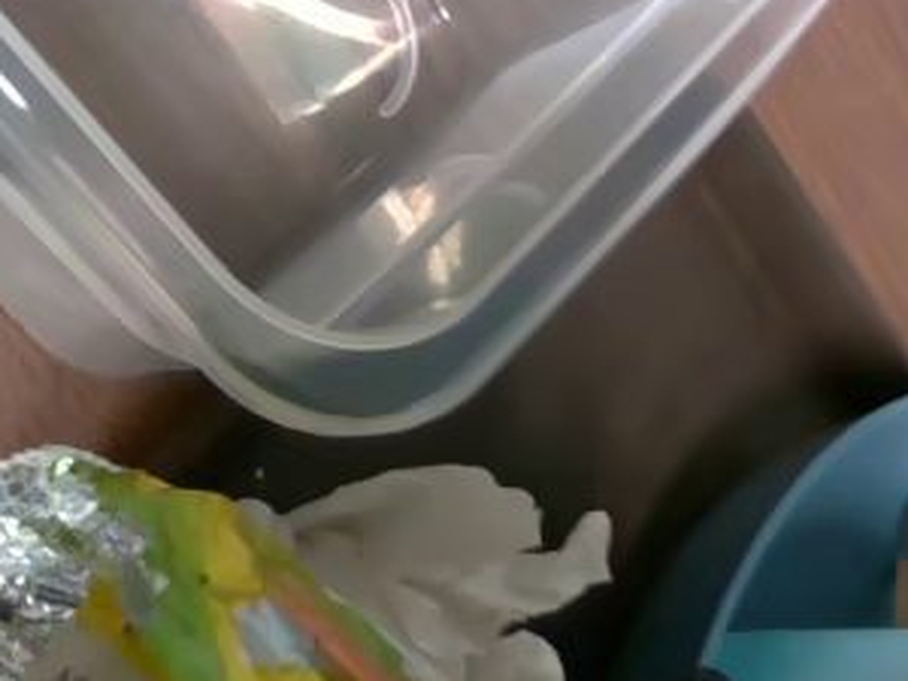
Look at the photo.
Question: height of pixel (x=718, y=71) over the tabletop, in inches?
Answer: 3.7

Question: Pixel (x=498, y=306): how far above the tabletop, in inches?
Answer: 3.8

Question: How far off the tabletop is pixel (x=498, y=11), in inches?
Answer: 0.7

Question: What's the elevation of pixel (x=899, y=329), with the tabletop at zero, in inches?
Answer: 0.0

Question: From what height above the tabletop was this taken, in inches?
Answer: 6.9

